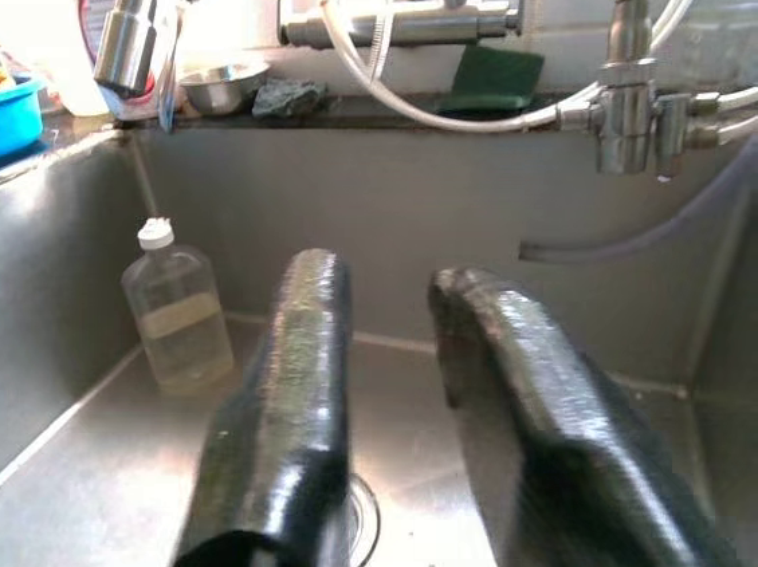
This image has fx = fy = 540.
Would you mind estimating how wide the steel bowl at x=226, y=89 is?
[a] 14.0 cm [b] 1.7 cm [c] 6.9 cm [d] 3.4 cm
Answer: c
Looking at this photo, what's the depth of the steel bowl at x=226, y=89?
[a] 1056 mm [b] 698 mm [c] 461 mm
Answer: c
